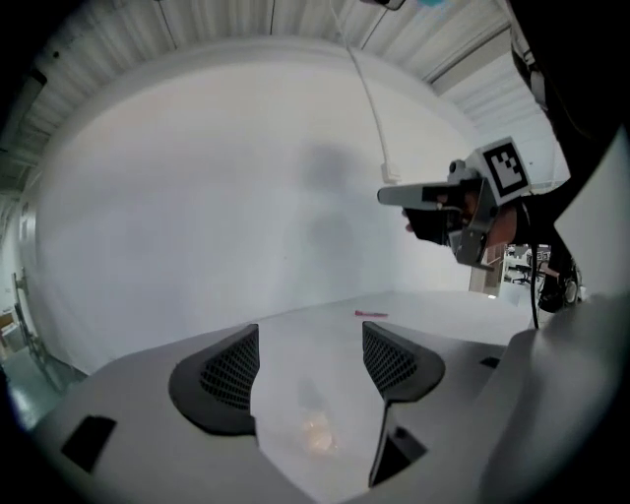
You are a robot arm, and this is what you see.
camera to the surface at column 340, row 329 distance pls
around 42.4 cm

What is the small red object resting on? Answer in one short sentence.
It is resting on a white surface.

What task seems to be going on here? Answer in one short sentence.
The exact task isn't clear, but a person seems to be using hand-held grippers over a mostly empty white surface.

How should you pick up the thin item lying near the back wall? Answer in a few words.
Pinch it gently across its narrow width.

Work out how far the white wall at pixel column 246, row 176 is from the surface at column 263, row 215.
around 16.0 cm

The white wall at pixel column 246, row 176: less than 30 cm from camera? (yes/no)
no

